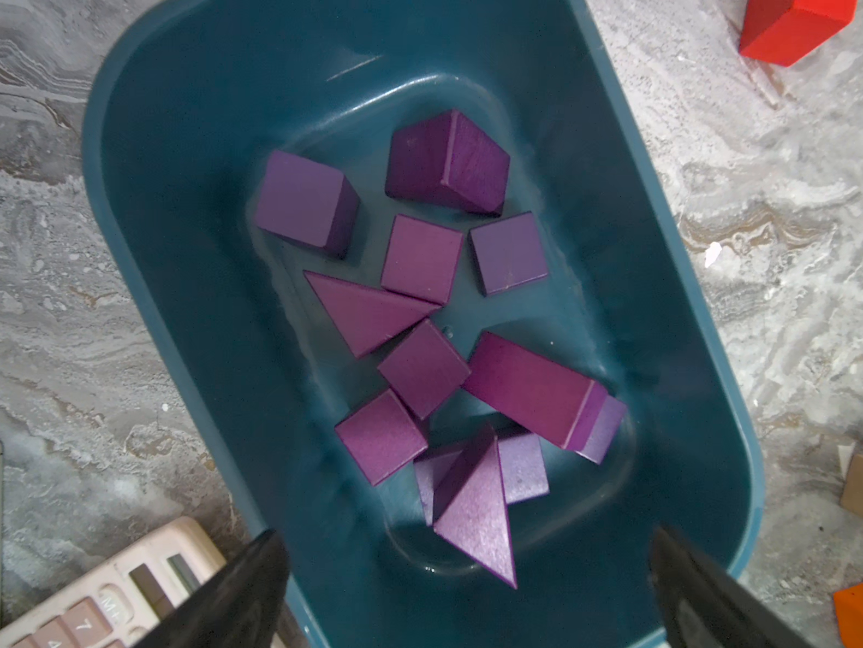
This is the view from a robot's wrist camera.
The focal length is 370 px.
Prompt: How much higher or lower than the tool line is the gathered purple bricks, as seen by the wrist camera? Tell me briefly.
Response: Roughly 4.6 cm up.

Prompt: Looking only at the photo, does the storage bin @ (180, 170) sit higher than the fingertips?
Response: Yes.

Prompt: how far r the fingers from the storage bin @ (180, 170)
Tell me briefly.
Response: About 15.7 cm.

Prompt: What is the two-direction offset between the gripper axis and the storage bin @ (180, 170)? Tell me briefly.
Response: You'd move 10.7 cm left and 7.8 cm up.

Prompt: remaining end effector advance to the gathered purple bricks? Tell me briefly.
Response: About 8.4 cm.

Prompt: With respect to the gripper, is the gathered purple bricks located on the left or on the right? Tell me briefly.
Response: Left for the gathered purple bricks.

